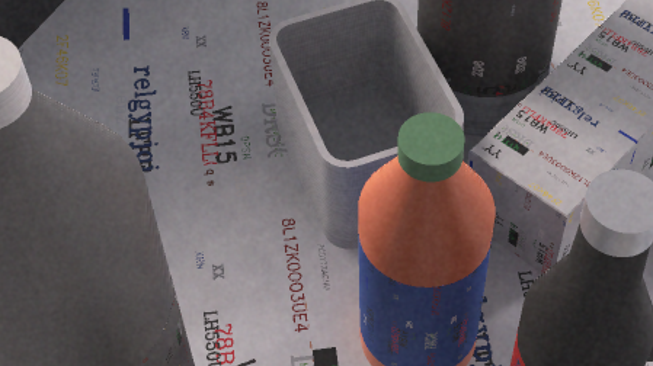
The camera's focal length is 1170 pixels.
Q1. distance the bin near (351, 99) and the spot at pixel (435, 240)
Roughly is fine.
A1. 25 centimeters

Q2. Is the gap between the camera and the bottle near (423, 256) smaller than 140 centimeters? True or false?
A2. true

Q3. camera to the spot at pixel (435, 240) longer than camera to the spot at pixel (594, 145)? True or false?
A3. false

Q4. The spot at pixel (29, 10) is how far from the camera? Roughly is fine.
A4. 81 centimeters

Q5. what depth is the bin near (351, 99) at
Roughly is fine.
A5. 77 centimeters

